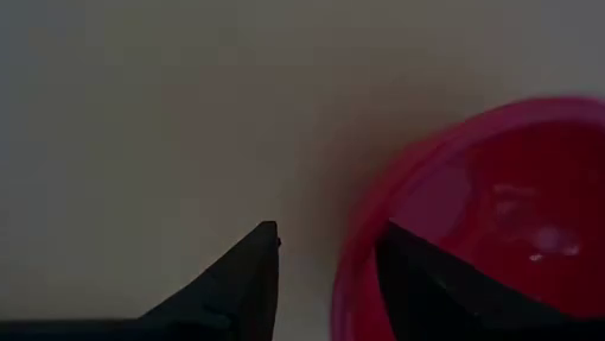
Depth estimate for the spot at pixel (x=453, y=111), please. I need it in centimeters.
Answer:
Around 15.6 cm.
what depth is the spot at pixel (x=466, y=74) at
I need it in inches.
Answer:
Around 6.0 in.
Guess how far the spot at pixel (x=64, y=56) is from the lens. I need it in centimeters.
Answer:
Around 11.0 cm.
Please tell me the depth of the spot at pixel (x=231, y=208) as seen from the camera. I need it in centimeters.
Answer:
Around 14.3 cm.
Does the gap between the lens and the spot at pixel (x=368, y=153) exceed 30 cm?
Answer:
Nope.
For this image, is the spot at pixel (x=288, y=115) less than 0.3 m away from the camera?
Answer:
Yep.
